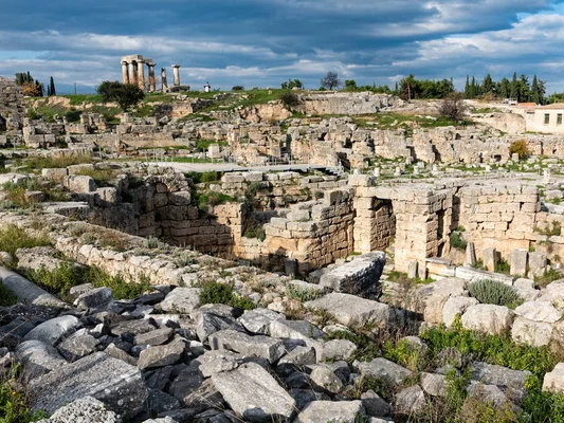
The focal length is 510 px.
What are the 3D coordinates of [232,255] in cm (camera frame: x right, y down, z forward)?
(-143, 127, 1464)

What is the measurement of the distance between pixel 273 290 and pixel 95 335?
96.3 inches

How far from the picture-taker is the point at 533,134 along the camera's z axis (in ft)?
139

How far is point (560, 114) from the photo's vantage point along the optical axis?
147 ft

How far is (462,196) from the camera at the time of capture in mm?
13919

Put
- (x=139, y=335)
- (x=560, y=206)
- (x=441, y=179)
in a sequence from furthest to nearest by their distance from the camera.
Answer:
(x=441, y=179) → (x=560, y=206) → (x=139, y=335)

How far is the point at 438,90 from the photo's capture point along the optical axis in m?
68.7

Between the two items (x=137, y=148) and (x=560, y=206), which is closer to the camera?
(x=560, y=206)

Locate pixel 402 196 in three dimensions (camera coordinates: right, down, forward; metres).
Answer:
(3.17, -0.40, 13.28)

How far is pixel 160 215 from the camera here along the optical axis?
48.1ft

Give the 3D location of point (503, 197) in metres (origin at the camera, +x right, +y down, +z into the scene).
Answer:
(5.93, -0.38, 13.49)

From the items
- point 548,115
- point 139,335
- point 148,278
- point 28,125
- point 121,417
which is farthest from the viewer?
point 548,115

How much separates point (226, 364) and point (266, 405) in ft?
1.86

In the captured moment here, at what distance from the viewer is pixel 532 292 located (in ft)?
26.1

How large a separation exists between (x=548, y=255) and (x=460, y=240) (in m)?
2.17

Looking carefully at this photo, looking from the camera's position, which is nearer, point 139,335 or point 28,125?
point 139,335

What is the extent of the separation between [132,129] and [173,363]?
2300 centimetres

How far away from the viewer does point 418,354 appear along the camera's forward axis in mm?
4543

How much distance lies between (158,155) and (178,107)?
31.7 m

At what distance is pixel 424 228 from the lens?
1302 centimetres

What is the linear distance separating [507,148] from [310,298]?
93.1 ft

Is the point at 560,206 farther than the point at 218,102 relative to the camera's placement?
No

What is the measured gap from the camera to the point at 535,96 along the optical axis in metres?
69.1
